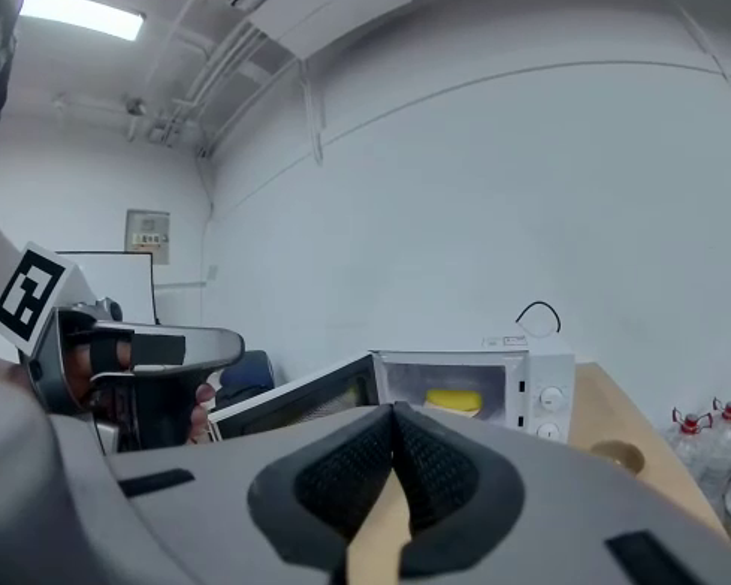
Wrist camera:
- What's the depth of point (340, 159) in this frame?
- about 1142 mm
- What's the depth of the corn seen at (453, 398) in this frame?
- about 480 mm
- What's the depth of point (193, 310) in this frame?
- about 1873 mm
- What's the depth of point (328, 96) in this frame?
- about 1187 mm
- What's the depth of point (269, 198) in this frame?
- about 1477 mm
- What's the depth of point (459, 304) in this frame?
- about 849 mm
